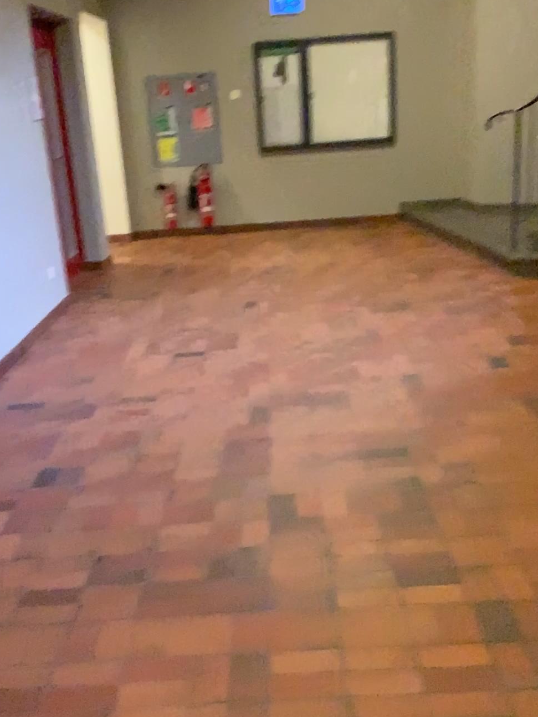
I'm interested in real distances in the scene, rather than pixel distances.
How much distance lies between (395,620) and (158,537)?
0.98m

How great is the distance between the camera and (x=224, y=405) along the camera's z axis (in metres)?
4.49

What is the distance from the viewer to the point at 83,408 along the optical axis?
4.55 meters

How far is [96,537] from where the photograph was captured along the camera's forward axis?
3189 mm

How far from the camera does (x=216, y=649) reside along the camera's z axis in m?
2.49

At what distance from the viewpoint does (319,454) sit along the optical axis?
381cm

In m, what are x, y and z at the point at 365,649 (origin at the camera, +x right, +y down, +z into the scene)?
(0.27, 0.82, 2.45)

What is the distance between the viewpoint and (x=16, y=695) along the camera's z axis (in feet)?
7.62

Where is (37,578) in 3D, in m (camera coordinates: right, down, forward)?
(-0.77, 0.74, 2.92)

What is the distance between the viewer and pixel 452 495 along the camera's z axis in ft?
11.0

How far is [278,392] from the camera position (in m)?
4.63

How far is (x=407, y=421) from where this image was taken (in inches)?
162

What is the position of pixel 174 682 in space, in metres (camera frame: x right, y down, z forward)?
(-0.25, 0.87, 2.34)
